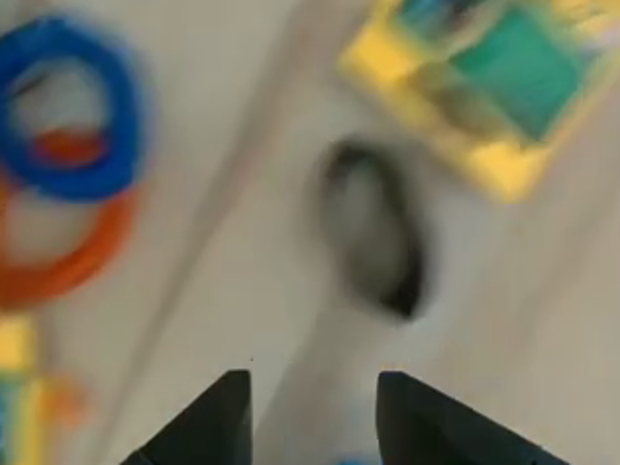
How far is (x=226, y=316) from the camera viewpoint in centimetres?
19.4

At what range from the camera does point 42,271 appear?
0.177 m

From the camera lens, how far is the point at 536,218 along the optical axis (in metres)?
0.214

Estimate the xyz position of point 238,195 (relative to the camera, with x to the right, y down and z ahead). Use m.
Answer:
(-0.022, -0.011, 0.190)

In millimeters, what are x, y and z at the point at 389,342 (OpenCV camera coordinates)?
(25, 36, 207)

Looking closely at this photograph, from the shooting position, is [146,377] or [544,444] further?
[544,444]

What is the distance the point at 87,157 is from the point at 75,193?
11 mm

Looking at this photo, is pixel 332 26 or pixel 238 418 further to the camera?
pixel 332 26

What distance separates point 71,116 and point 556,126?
0.142 meters

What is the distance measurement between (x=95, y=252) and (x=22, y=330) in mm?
30

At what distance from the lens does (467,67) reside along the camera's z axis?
0.623ft

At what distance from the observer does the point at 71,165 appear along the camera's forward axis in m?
0.165

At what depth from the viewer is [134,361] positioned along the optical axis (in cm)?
18.8

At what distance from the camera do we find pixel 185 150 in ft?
0.606

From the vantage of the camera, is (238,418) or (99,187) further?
(99,187)

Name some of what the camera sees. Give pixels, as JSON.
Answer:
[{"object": "small black ring", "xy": [371, 246]}, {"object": "blue ring", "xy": [53, 99]}, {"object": "orange ring", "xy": [48, 246]}]

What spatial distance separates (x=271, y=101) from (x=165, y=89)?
0.101 ft

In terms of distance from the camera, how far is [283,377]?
0.201 m
